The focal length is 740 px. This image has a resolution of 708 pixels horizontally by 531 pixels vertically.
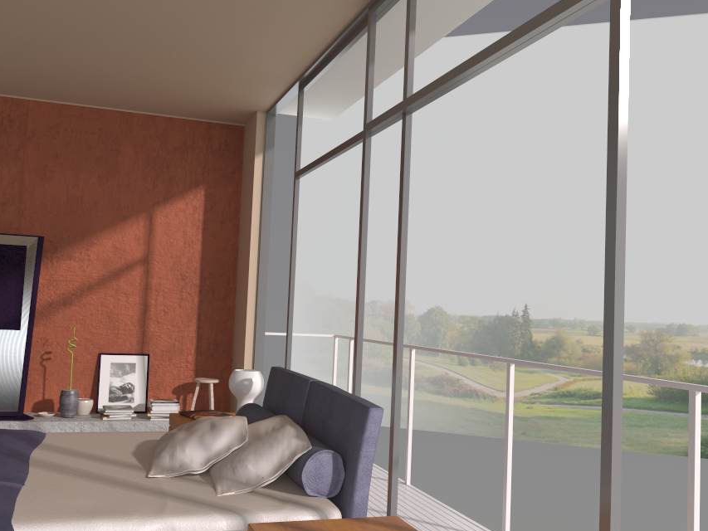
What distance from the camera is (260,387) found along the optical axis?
466cm

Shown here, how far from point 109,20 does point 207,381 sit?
11.1 feet

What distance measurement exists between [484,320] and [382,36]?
61.3 ft

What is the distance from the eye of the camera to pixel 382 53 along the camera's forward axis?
5259mm

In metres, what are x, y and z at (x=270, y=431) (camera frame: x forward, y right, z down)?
(3.24, -0.37, 0.73)

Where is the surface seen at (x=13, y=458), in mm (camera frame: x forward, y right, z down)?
(3297, -1535, 871)

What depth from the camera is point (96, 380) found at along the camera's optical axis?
22.5 ft

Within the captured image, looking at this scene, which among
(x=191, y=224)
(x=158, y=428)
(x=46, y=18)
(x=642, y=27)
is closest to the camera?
(x=46, y=18)

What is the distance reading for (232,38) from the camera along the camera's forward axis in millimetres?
5072

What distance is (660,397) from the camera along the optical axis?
21.1 metres

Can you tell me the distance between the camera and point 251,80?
598 cm

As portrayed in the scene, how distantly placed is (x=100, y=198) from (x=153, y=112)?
3.23 ft

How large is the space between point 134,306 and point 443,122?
18.3m

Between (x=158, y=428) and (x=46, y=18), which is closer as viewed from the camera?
(x=46, y=18)

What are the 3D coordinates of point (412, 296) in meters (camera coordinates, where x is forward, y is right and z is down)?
(23.75, 1.90, 1.00)

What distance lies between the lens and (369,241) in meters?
24.4

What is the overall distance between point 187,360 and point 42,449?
3.56 metres

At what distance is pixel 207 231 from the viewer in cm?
728

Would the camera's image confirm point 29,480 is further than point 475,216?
No

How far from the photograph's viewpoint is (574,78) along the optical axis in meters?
22.6

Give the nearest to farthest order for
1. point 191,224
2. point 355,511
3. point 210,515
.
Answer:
point 210,515
point 355,511
point 191,224

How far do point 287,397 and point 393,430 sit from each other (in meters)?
0.61

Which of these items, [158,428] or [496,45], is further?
[158,428]
